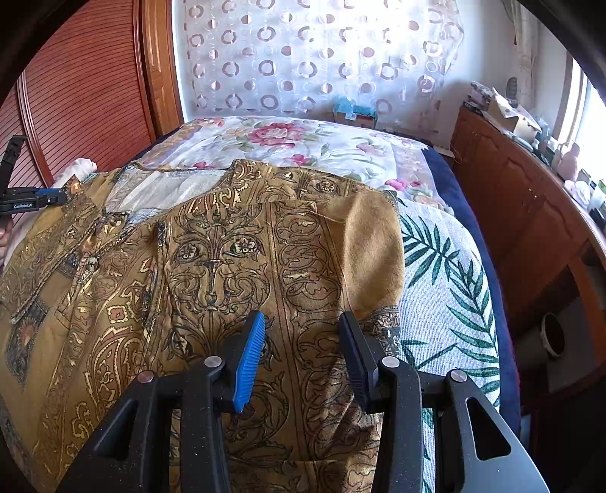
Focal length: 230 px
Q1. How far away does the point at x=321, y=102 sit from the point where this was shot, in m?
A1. 1.50

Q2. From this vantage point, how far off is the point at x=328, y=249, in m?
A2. 0.16

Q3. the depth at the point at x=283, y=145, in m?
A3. 0.82

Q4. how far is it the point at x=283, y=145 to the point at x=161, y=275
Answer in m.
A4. 0.81

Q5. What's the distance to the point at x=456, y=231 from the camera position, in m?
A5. 0.19

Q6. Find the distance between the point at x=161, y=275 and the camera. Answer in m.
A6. 0.15

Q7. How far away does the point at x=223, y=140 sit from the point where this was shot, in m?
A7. 0.87

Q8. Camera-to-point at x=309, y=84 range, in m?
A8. 1.41

